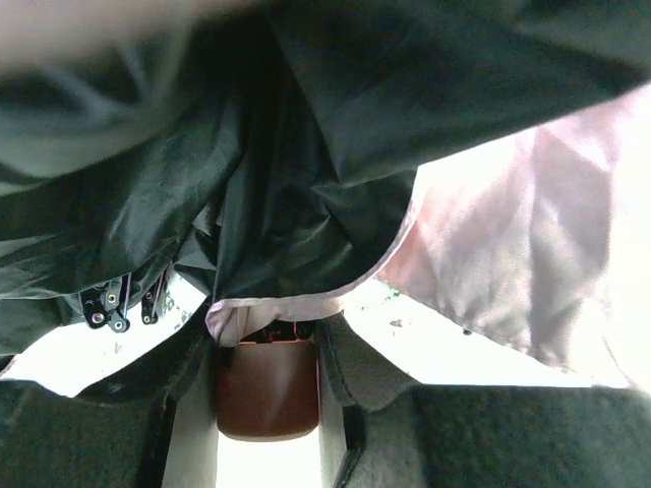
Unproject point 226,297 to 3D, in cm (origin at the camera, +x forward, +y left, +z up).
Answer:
(11.2, 2.6, -1.4)

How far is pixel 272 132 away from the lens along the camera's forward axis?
0.382ft

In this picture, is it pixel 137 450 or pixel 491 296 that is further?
pixel 491 296

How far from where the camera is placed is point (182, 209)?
0.405ft

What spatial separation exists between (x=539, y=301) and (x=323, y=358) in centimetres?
10.7

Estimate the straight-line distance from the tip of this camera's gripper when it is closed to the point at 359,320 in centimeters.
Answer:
3.9

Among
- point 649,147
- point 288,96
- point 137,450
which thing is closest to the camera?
point 137,450

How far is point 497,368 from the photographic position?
0.170m

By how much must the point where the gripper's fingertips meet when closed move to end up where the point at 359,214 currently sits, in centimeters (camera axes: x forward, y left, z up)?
(-2.7, -2.7, 2.9)

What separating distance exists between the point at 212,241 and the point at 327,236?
34 mm

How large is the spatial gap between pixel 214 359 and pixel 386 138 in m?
0.062

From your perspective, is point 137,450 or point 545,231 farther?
point 545,231

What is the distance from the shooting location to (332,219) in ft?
0.392

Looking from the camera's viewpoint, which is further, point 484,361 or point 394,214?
point 484,361

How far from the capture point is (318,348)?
0.335 feet

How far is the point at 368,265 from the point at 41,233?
9.0 centimetres

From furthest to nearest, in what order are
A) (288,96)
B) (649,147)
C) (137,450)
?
(649,147)
(288,96)
(137,450)

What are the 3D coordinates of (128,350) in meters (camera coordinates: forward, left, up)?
(0.161, 0.074, -0.040)

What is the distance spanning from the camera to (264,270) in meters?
0.116

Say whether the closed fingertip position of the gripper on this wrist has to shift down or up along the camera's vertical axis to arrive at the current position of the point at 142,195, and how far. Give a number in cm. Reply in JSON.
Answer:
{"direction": "up", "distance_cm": 3.4}

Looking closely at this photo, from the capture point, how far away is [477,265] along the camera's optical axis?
0.166 metres

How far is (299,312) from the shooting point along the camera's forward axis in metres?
0.116

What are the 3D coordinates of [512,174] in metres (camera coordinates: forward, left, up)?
(0.163, -0.067, 0.025)

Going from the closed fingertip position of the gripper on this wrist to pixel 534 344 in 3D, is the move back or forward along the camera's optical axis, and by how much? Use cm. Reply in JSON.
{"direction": "forward", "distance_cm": 2.2}

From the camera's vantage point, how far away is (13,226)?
0.361 feet

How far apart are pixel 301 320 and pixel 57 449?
0.086 metres
